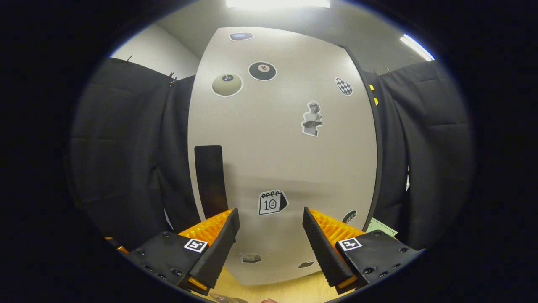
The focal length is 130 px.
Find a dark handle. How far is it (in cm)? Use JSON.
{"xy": [210, 178], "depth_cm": 14.7}
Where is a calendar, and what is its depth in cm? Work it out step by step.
Location: (272, 202)
Opposite edges: (258, 204), (287, 200)
Apparent size = sqrt((287 - 258)**2 + (204 - 200)**2) = 29 px
Physical size ~ 3.9 cm
Distance from the camera = focal length * physical size / apparent size = 130 * 3.9 / 29 = 17.5 cm
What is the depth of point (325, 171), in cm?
18.8
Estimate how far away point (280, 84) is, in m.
0.173
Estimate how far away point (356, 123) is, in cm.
20.6
